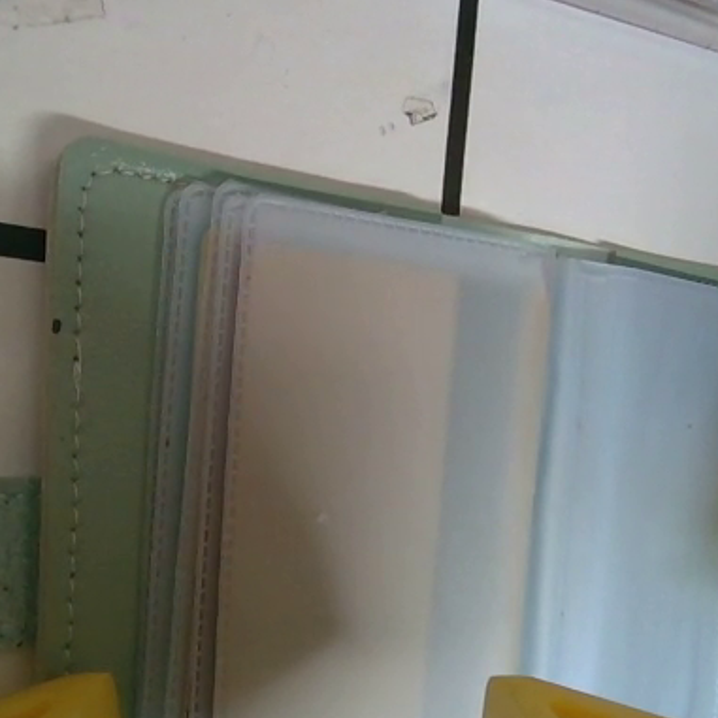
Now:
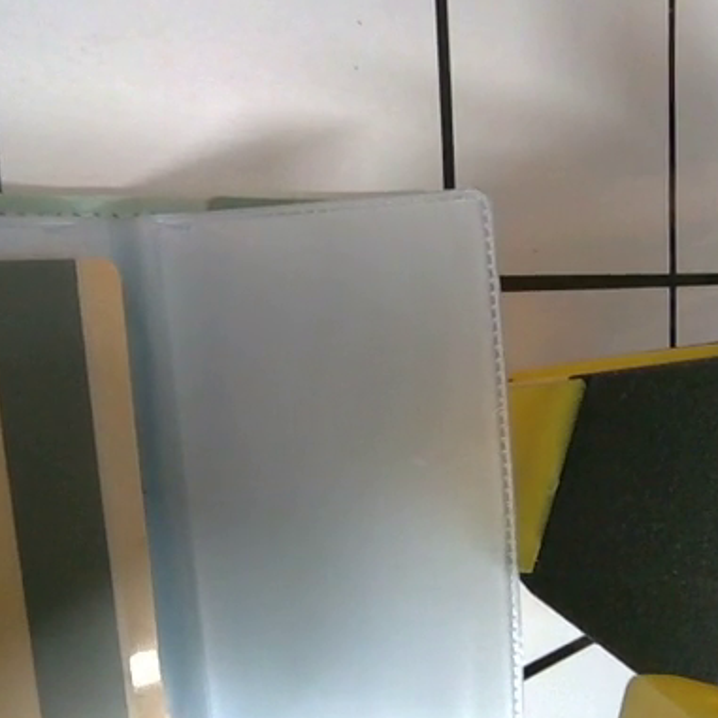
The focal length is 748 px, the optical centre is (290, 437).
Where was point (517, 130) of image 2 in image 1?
out of view
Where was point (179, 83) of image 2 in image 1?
[597, 144]
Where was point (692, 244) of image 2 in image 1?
out of view
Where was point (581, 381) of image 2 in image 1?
moved
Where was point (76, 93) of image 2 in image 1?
[524, 141]
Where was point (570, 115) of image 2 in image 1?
out of view
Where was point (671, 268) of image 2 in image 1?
out of view
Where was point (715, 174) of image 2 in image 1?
out of view
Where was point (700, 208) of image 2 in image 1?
out of view
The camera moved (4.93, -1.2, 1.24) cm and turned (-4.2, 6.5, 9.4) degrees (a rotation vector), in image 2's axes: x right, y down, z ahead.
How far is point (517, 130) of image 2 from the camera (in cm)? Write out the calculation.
Match in image 1: out of view, so can't triangulate
Estimated depth ≈ 17.7 cm
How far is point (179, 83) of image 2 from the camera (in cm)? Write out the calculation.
Match in image 1: (597, 144)
Lens distortion: small
Without the rotation = (597, 144) rotated by (4.2, -6.5, -9.4) degrees = (455, 51)
Parallax in x = 455 − 179 = 276 px
Pixels from centre = 455 − 290 = 165 px
Depth = (focal length × move right − pixels from centre × move ahead) ÷ parallax = (748 × 4.93 − 165 × 1.24) ÷ 276 = (3687.64 − 204.6) ÷ 276 = 3483.04 ÷ 276 = 12.6 cm
